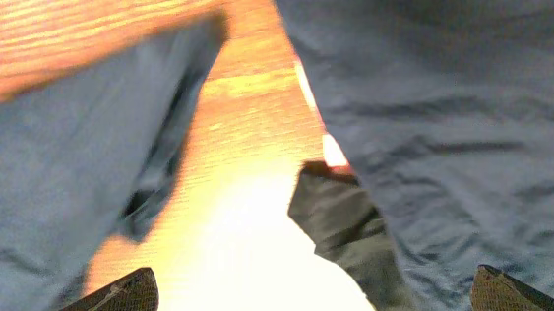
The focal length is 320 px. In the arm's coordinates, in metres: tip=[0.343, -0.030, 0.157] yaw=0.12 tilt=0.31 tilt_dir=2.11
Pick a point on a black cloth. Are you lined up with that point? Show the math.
Black cloth: at (333, 212)
Spot straight below the gripper: (339, 193)
Error right in the picture ≈ -0.004 m
Error up in the picture ≈ -0.016 m
Picture right, in the arm's axes = (cos(yaw), sin(yaw)) = (cos(0.12), sin(0.12)) = (0.993, 0.120)
Picture up, in the arm's axes = (-sin(yaw), cos(yaw)) = (-0.120, 0.993)
Move = error right × picture right + error up × picture up = -0.004 × (0.993, 0.120) + (-0.016) × (-0.120, 0.993) = (-0.002, -0.016) m
New position = tip + move = (0.343, -0.030) + (-0.002, -0.016) = (0.341, -0.046) m
Distance to move = √((-0.002)² + (-0.016)²) = 0.016 m
Lined up (within 0.02 m)? 0.016 < 0.02, so yes
